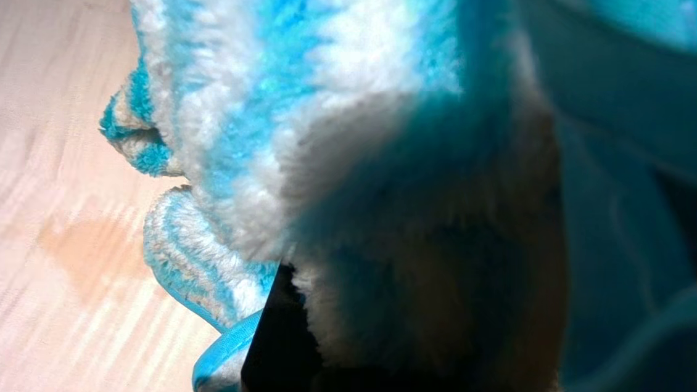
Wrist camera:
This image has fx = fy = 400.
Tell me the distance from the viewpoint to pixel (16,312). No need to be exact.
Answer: 24 cm
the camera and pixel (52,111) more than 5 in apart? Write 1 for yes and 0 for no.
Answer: 1
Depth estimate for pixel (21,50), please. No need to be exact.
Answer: 29 cm
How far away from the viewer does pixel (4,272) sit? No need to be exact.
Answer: 24 cm
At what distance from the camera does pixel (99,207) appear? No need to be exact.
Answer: 26 cm
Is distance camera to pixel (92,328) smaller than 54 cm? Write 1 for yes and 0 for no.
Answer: 1
